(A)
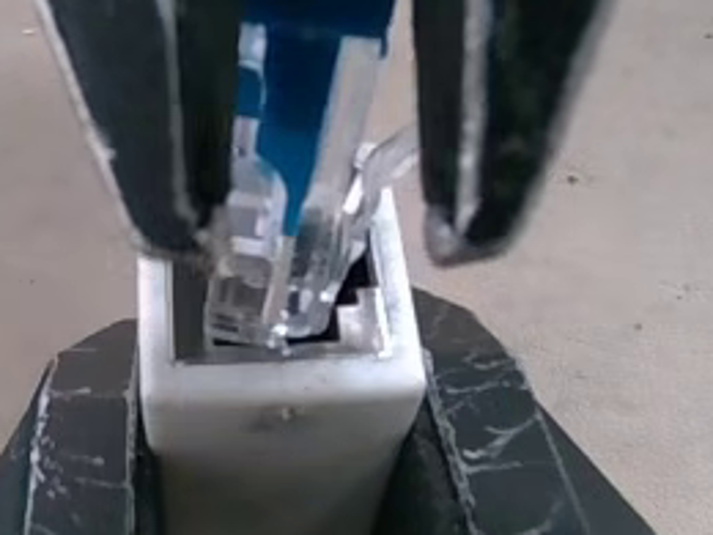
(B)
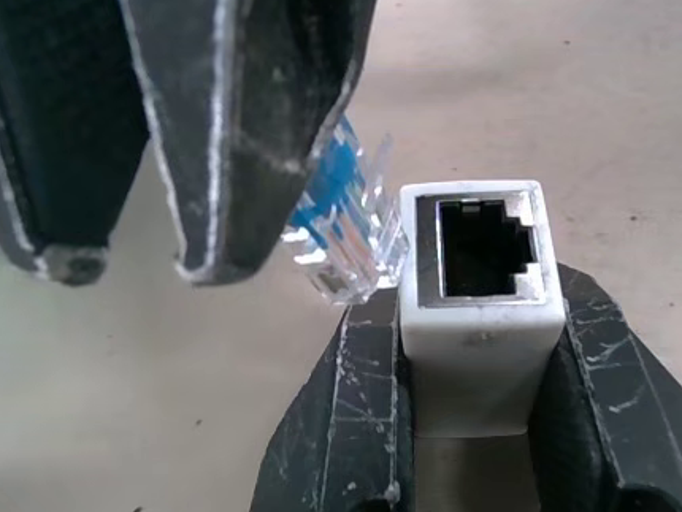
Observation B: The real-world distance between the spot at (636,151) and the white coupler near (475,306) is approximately 69 millimetres.
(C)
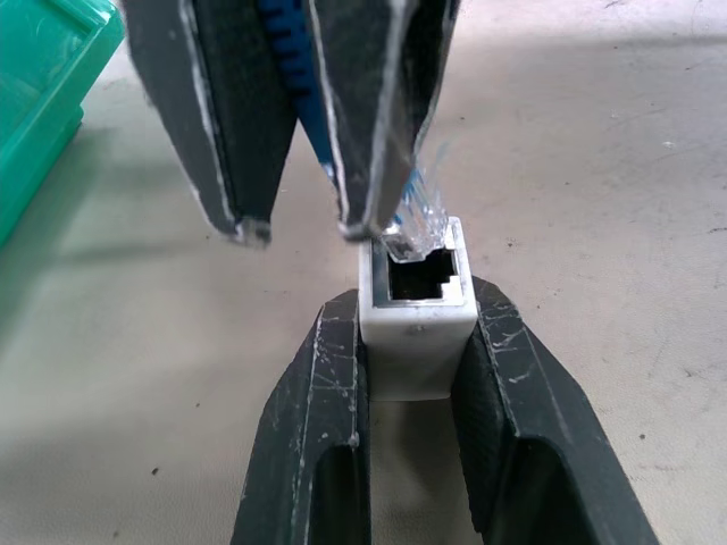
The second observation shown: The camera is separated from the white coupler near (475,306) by 67 millimetres.
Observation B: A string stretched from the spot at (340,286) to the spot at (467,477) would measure 36 millimetres.
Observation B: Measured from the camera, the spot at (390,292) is 80 millimetres away.
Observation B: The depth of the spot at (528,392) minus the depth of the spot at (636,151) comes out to -39 millimetres.
